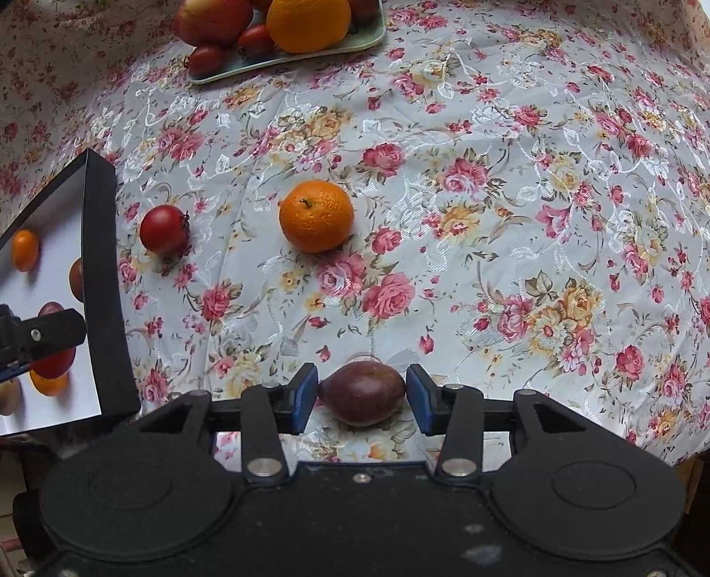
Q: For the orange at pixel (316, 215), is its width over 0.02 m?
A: yep
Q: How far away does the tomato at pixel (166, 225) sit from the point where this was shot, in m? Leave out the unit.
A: 0.179
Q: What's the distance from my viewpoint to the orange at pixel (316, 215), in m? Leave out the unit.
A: 0.163
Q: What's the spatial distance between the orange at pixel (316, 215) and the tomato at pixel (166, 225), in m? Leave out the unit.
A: 0.101
